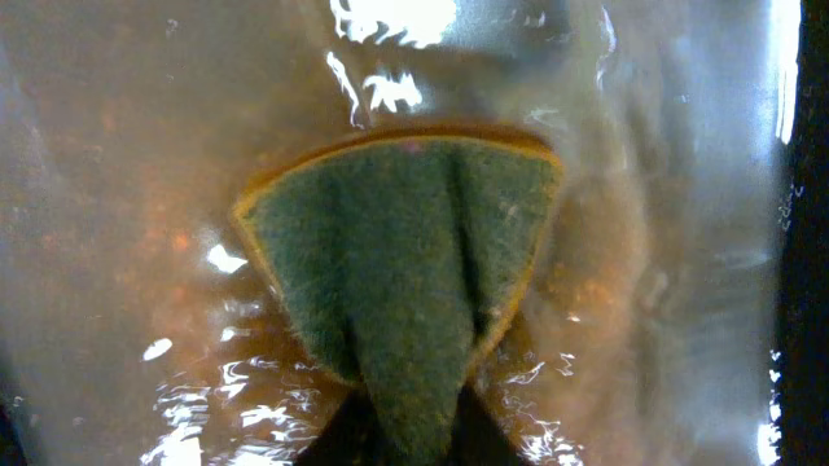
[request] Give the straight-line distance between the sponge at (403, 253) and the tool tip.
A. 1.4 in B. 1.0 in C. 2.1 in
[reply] A.
